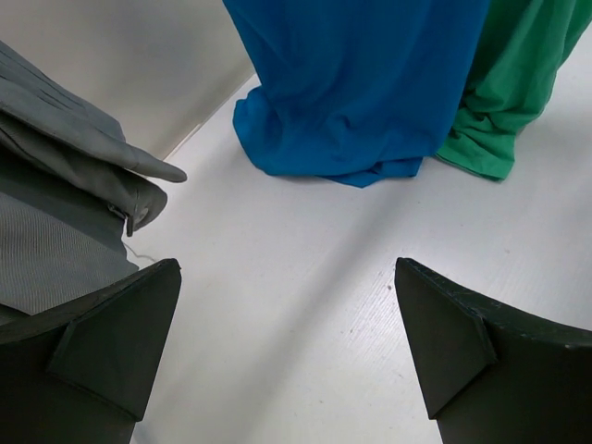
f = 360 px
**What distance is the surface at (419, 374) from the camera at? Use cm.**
Around 12.3 cm.

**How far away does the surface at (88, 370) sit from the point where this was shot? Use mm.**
Depth: 87 mm.

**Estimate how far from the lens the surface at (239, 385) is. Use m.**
Around 0.429 m.

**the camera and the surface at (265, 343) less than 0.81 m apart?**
yes

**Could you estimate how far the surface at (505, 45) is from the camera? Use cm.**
It's 42.0 cm away.

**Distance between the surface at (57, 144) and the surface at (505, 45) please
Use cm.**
I'd say 46.8 cm.

